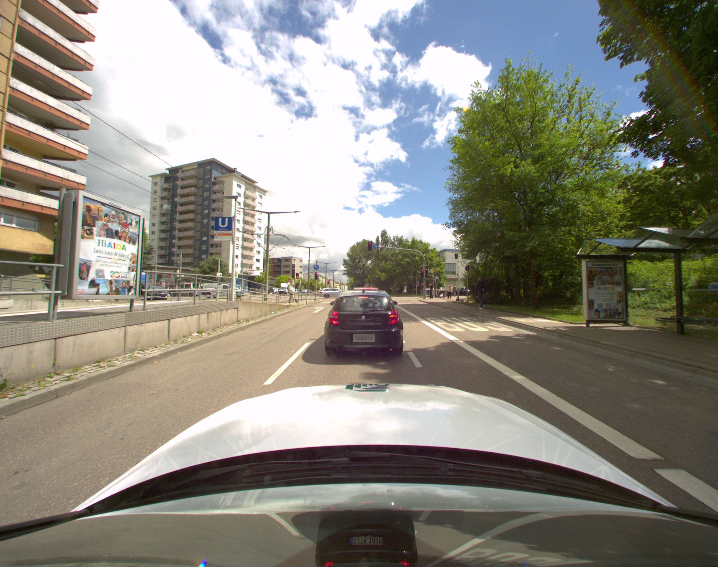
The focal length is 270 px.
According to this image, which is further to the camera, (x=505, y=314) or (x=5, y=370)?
(x=505, y=314)

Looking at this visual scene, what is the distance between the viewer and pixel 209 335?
25.0 ft

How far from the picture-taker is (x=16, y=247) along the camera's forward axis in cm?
2055

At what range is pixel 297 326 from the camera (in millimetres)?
10073

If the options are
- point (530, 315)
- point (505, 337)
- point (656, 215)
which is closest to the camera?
point (505, 337)

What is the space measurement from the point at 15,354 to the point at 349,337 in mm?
4827

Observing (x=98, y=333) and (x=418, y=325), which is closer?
(x=98, y=333)

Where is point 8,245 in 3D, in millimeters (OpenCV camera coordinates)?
(-26651, -2673, 20146)

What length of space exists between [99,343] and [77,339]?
16.5 inches

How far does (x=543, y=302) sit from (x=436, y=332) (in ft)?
45.7

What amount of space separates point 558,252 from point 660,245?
792 centimetres

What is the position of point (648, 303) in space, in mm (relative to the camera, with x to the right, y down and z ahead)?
(12658, 960, 11939)

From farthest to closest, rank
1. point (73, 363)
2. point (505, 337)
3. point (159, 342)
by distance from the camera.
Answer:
point (505, 337), point (159, 342), point (73, 363)

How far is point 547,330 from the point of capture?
811cm

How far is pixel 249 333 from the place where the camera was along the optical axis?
8.76 metres

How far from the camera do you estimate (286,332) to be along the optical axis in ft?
29.2

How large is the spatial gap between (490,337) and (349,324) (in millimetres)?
4642

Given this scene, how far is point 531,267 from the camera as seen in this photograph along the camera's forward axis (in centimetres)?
1551

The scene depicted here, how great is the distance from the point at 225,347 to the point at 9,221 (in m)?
29.9

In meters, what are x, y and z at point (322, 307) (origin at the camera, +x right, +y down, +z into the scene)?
(-3.06, 1.83, 19.75)

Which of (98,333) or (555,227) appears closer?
(98,333)

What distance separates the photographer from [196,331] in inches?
307

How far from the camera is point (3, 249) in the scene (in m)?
20.1
